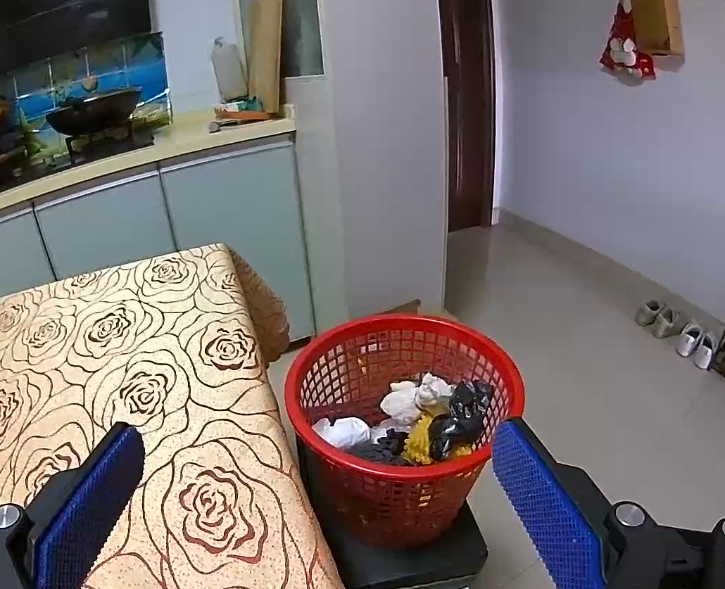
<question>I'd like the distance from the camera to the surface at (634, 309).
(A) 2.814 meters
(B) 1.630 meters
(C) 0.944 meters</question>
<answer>(B)</answer>
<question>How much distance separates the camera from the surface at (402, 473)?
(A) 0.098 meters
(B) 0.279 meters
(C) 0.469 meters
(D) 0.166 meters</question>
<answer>(B)</answer>
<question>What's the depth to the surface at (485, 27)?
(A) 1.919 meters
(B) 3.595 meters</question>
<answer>(A)</answer>
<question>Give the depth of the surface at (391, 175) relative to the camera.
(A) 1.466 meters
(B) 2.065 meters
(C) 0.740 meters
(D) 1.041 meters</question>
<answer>(D)</answer>
